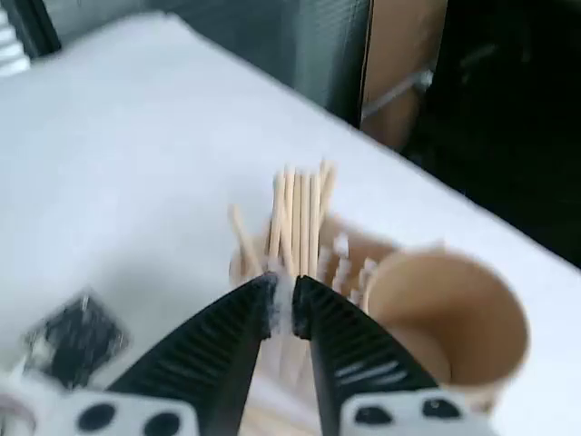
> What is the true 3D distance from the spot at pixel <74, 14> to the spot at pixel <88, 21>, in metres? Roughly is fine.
Approximately 0.02 metres.
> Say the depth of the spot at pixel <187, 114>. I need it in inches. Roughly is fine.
Approximately 21 inches.
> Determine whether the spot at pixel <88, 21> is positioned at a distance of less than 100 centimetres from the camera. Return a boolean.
True
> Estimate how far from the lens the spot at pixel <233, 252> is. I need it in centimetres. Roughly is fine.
Approximately 42 centimetres.
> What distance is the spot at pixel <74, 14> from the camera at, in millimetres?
Approximately 585 millimetres.
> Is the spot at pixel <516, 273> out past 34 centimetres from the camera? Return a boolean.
True
